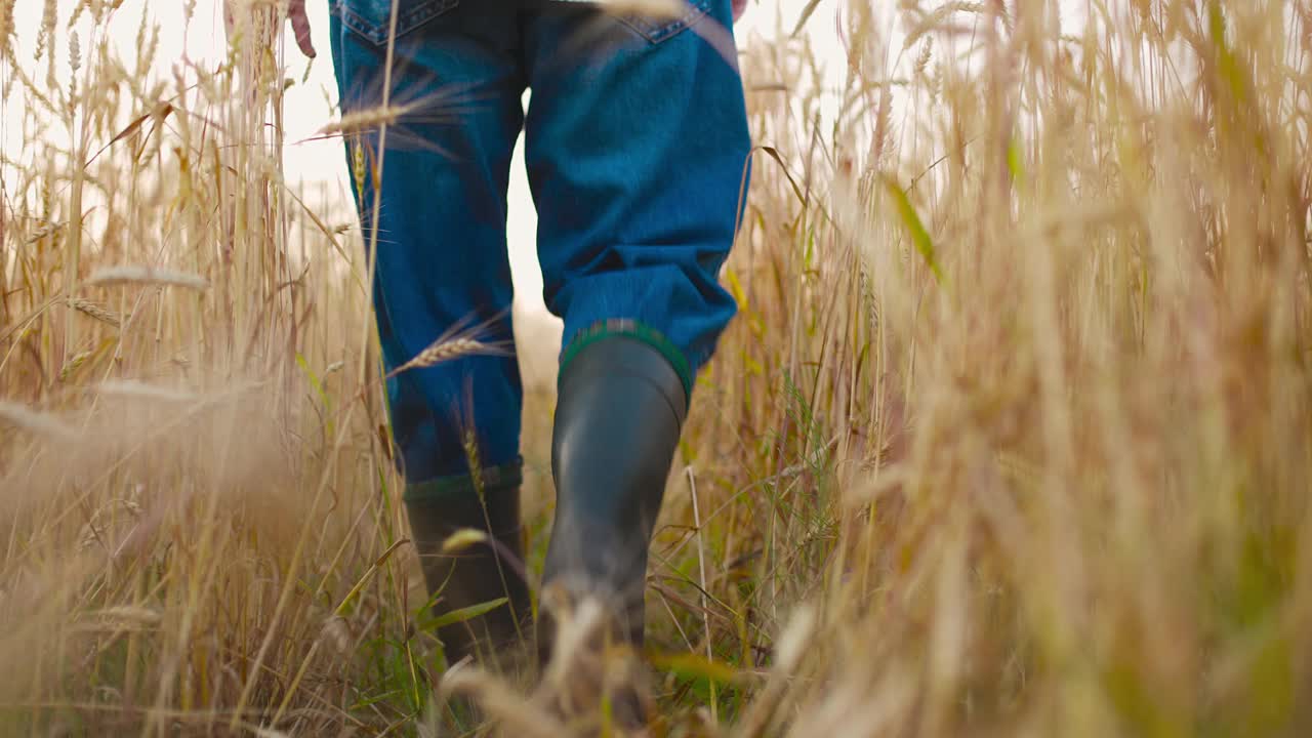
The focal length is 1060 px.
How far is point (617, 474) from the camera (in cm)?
108.3
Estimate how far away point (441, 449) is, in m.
1.50
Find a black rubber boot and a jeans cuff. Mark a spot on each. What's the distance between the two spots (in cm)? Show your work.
Black rubber boot: pixel (609, 476), depth ≈ 107.9 cm
Jeans cuff: pixel (638, 335), depth ≈ 118.3 cm
Offset across the image ≈ 14.9 cm
Depth offset = 118.3 - 107.9 = 10.4 cm
Total distance = sqrt(offset across the image^2 + depth offset^2) = sqrt(14.9^2 + 10.4^2) = 18.2 cm
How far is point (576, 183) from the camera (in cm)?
130.1
